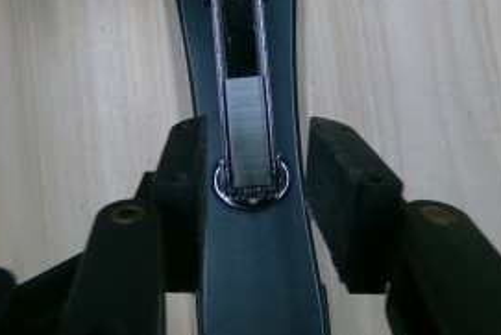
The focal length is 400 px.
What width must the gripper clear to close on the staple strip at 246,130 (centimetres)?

1.1 cm

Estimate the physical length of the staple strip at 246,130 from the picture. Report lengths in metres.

Looks like 0.034 m.

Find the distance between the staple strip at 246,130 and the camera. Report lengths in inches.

Depth: 4.9 in.

